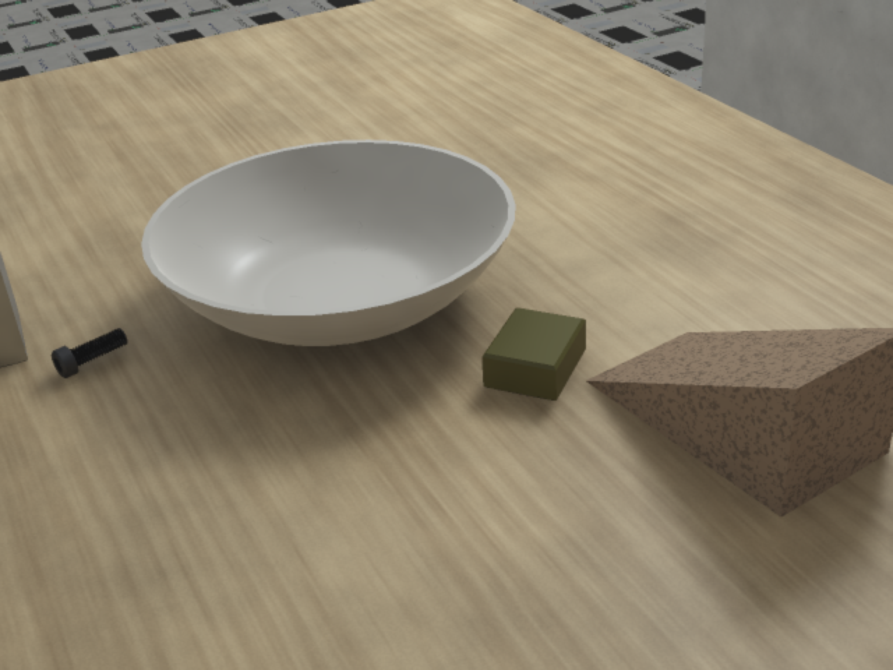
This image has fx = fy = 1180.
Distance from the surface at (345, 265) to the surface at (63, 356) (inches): 5.1 inches
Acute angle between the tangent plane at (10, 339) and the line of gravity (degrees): 0 degrees
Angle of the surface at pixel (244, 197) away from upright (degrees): 35 degrees
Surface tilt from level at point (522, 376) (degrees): 90 degrees
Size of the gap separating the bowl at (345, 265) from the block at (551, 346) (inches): 0.8 inches
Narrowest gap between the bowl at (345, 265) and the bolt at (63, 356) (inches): 1.1 inches
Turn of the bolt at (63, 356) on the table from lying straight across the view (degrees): 42 degrees
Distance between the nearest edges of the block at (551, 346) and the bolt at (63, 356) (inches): 6.0 inches
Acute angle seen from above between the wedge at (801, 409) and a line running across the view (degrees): 56 degrees
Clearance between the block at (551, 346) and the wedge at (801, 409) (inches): 0.2 inches
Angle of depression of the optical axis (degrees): 33 degrees
